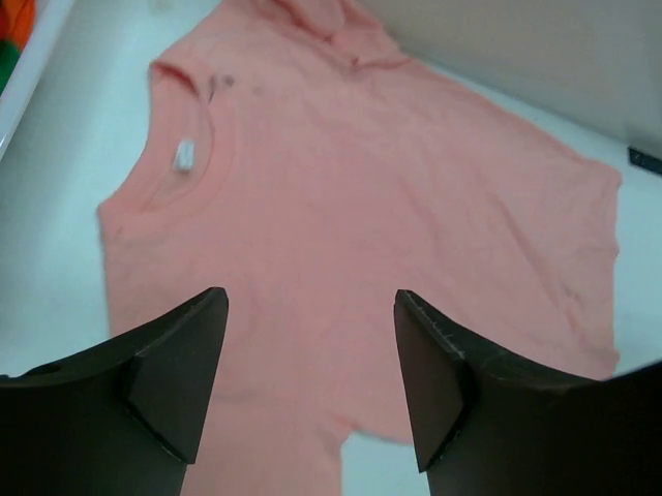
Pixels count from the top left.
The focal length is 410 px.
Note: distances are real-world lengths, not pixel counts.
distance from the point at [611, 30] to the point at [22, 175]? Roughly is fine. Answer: Around 0.60 m.
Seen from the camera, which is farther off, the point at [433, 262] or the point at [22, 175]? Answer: The point at [433, 262].
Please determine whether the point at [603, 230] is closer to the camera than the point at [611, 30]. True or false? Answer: False.
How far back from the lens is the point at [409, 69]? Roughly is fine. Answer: Around 0.50 m.
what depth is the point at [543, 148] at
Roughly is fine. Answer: Around 0.57 m.
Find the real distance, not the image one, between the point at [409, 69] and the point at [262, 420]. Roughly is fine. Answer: Around 0.43 m.
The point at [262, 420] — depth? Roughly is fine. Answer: Around 0.37 m.
